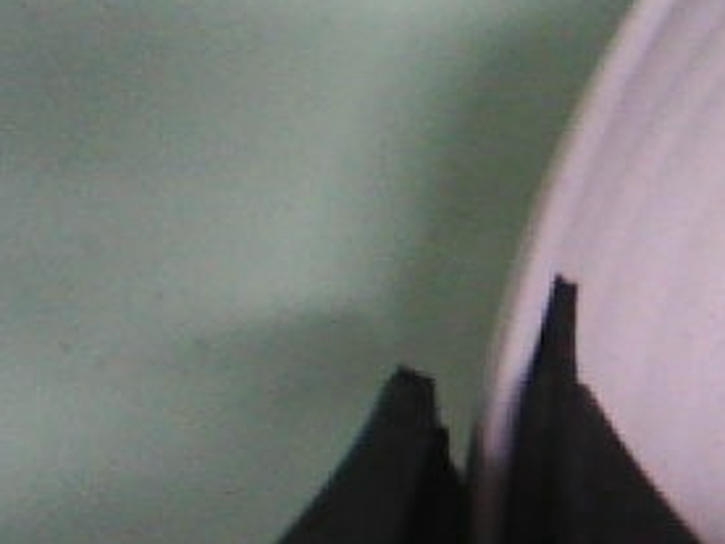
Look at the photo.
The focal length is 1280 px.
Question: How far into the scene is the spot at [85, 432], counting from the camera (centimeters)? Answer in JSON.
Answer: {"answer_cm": 14.2}

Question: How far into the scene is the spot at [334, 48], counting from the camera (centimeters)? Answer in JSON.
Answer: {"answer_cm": 15.5}

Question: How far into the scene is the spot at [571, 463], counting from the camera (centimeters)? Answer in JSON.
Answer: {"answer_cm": 9.8}

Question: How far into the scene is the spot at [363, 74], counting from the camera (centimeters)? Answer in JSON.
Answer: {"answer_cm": 15.6}

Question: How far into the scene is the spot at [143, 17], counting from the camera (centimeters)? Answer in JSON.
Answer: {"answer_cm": 14.9}

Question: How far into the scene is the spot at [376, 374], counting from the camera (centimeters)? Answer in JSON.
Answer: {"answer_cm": 15.2}

